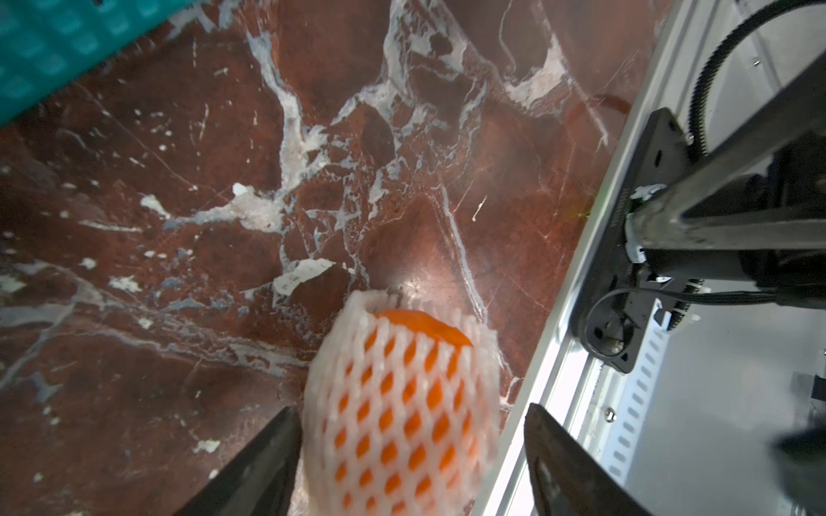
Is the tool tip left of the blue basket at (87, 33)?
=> no
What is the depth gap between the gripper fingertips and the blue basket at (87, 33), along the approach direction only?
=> ~5.5cm
